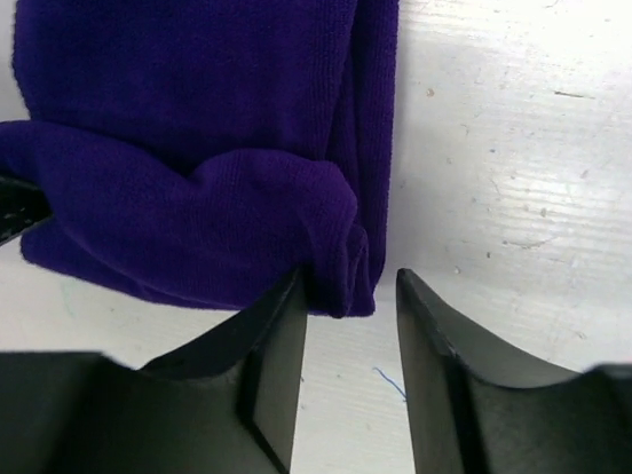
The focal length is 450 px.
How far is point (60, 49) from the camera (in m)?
0.161
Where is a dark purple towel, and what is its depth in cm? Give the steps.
Pixel: (206, 84)
Edge pixels: (29, 109), (391, 131)
Size in pixels = sqrt((391 - 29)^2 + (131 - 109)^2) = 363 px
Real size ≈ 14.0 cm
Depth = focal length * real size / size in pixels = 450 * 14.0 / 363 = 17.4 cm
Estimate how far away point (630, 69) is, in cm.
15.1
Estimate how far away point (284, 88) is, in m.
0.153
